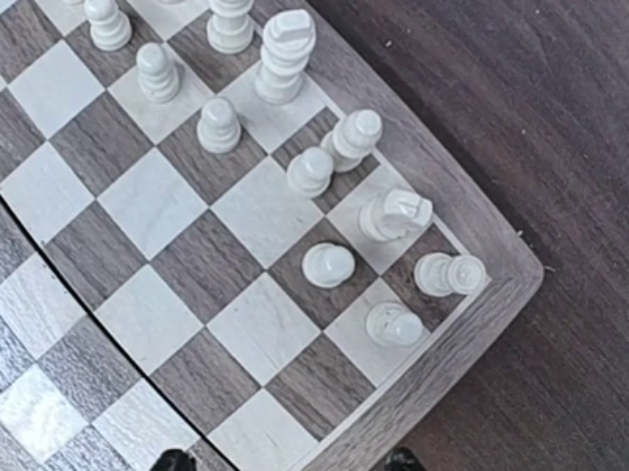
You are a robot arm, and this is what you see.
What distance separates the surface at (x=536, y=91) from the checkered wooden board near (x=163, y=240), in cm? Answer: Estimated: 19.0 cm.
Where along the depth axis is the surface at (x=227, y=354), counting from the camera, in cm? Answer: Its depth is about 18.6 cm.
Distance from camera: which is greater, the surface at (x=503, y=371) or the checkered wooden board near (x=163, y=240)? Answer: The surface at (x=503, y=371) is more distant.
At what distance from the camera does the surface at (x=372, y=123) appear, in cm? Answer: Around 15.8 cm.
